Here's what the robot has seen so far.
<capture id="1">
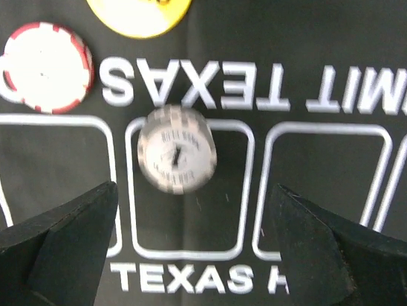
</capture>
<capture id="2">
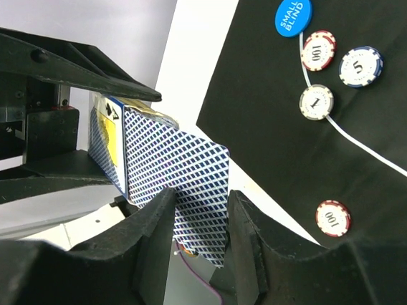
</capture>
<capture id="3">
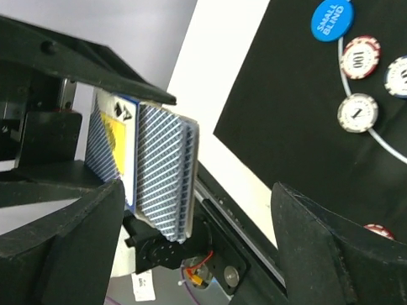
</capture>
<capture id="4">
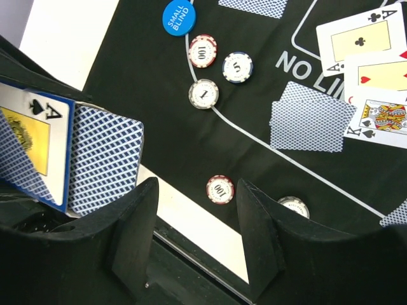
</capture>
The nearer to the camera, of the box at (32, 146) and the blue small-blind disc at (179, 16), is the box.
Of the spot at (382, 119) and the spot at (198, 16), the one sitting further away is the spot at (198, 16).
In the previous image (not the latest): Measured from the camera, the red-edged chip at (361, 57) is 0.344 m away.
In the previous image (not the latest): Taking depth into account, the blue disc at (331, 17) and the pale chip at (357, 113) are 0.118 m apart.
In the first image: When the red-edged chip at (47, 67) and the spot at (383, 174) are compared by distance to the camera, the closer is the red-edged chip at (47, 67).
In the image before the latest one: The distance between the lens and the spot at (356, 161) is 0.355 m.
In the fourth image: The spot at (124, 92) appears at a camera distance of 0.399 m.
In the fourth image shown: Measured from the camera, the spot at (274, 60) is 0.322 m away.
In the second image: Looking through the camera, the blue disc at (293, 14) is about 0.348 m away.
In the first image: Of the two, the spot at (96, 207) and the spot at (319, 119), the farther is the spot at (319, 119).
